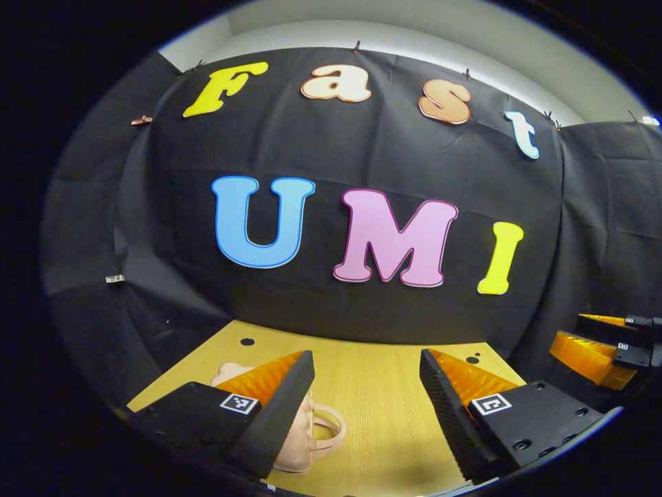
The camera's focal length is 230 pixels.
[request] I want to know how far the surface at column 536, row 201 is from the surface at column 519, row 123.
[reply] It's about 0.390 m.
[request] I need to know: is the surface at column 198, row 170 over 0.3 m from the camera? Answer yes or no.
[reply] Yes.
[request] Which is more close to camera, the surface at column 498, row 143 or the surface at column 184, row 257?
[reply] Going with the surface at column 498, row 143.
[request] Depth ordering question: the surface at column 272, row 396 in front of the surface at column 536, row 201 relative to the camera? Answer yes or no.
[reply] Yes.
